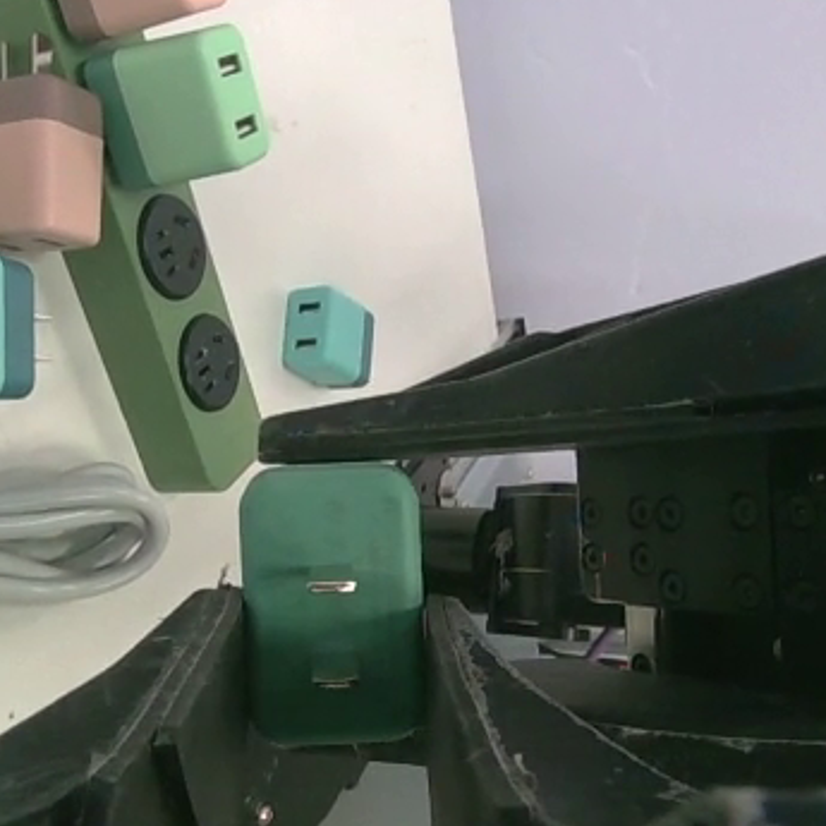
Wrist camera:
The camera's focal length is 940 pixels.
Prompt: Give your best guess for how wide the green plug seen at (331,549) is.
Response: 2.5 cm

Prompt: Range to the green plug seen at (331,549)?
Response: 13.3 cm

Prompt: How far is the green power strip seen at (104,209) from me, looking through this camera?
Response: 30.4 cm

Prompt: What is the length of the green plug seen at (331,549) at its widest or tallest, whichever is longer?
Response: 3.9 cm

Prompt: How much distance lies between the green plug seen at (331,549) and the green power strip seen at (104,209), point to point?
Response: 21.5 cm

